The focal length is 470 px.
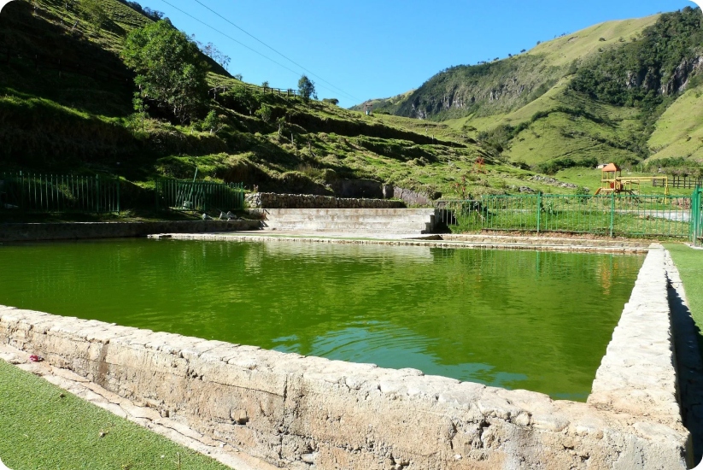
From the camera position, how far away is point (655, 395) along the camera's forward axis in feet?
6.94

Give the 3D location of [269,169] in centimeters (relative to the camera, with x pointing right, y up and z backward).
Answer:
(-531, 423, -3062)

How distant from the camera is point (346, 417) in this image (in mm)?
2305

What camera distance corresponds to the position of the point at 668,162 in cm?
7256

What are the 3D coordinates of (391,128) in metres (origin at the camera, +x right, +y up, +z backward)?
(5.26, 13.93, -61.94)

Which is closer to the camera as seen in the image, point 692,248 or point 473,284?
point 473,284

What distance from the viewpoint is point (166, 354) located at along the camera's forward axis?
2.91 meters

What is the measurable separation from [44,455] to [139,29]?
40.8 m

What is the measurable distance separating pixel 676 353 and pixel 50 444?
4303 mm

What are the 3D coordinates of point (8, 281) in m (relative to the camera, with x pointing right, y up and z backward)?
(-5.12, -0.69, -7.05)

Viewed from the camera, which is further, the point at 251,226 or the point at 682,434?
the point at 251,226

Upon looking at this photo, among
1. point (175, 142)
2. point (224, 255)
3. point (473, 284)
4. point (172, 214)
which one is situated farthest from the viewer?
point (175, 142)

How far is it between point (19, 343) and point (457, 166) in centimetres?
4673

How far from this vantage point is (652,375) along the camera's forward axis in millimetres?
2385

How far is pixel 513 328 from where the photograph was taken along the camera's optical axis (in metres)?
4.85

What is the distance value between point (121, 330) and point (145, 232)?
14565 millimetres

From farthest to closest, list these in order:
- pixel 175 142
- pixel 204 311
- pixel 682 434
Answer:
pixel 175 142 → pixel 204 311 → pixel 682 434

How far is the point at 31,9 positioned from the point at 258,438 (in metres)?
44.9

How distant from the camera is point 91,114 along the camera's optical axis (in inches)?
960

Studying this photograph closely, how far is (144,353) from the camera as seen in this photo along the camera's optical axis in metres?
3.02

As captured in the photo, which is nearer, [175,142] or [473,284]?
[473,284]

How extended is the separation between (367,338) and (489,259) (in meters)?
7.14

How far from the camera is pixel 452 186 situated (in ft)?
102
